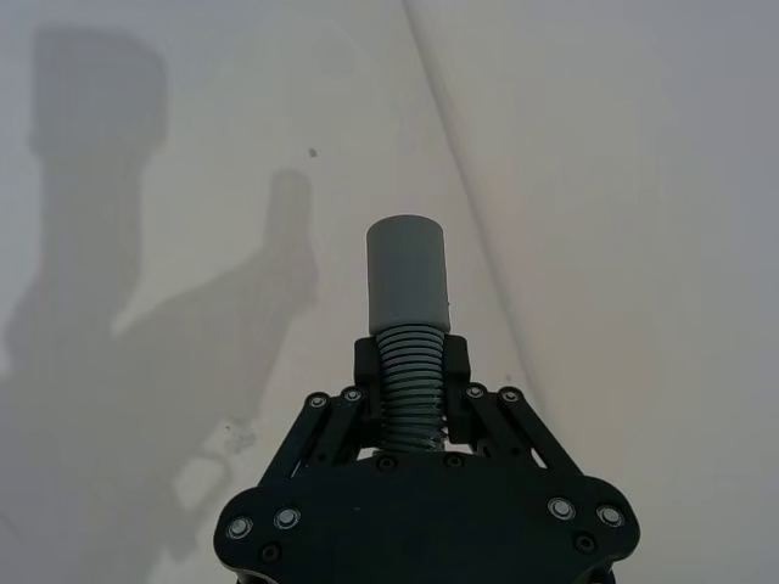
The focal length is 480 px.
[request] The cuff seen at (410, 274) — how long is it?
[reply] 0.039 m
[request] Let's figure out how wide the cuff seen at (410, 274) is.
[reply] 0.028 m
